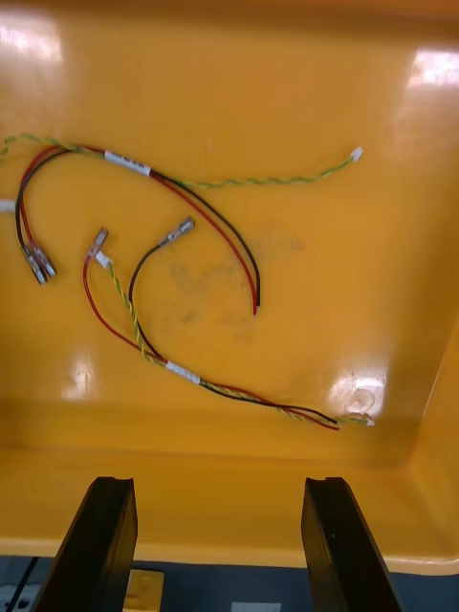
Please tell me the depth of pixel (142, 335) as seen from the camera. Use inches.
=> 9.0 inches
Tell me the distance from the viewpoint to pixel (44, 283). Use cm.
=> 21.0 centimeters
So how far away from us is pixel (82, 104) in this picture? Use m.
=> 0.179 meters
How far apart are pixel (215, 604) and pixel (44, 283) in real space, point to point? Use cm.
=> 194.3 centimeters
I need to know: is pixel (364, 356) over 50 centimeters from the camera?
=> no
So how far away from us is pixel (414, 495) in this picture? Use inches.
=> 10.0 inches
